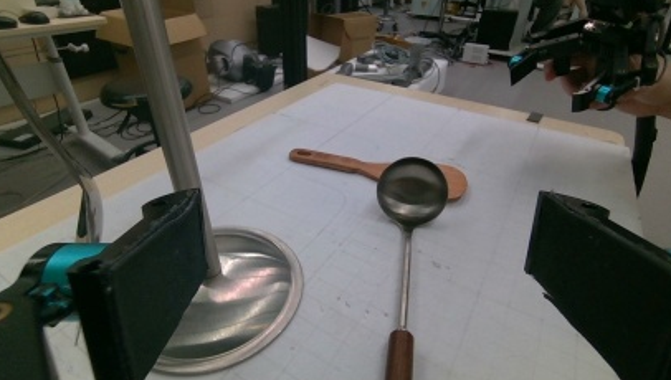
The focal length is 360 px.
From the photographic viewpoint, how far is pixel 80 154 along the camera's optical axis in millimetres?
1709

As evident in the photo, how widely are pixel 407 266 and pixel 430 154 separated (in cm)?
21.9

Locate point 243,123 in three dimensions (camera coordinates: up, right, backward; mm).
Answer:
(108, -148, -577)

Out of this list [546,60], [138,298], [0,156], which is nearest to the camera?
[138,298]

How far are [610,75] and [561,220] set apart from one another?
380 millimetres

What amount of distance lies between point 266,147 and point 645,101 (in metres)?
0.452

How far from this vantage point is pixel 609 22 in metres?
0.378

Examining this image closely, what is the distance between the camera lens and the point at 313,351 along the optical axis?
0.251m

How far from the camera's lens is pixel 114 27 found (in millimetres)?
1974

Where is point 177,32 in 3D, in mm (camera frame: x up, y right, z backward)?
(855, -856, -1914)

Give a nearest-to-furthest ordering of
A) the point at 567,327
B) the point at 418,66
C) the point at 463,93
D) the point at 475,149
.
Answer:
the point at 567,327 → the point at 475,149 → the point at 418,66 → the point at 463,93

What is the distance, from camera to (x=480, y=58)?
10.420 feet

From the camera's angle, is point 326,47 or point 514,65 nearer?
point 514,65

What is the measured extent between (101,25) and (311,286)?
1506 millimetres

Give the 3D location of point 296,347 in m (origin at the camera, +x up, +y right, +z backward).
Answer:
(-0.111, -0.027, -0.253)

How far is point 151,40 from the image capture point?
0.601 ft

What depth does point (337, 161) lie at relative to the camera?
45.2 cm

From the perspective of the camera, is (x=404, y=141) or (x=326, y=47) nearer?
(x=404, y=141)

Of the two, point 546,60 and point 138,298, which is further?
point 546,60

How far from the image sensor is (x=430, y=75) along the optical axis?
221.5 cm

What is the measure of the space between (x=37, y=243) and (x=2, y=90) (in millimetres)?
1636

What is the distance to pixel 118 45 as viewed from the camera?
2176mm

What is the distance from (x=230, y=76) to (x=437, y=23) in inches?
126.46
